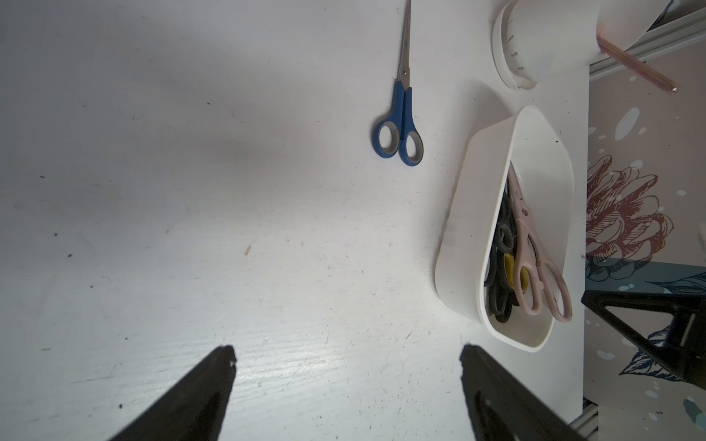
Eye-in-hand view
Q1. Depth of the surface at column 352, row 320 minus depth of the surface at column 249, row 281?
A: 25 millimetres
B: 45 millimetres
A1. B

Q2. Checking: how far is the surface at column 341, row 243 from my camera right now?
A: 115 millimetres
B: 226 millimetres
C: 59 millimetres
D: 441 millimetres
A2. B

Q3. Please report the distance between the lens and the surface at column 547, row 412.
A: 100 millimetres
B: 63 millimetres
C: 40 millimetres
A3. B

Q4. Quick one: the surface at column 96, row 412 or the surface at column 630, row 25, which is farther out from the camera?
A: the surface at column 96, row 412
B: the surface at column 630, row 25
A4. B

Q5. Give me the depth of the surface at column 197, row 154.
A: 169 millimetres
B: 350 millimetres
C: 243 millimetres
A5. A

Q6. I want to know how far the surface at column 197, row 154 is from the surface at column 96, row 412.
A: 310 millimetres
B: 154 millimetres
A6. B

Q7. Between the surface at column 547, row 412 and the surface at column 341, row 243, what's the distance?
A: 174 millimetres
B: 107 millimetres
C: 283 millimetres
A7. A

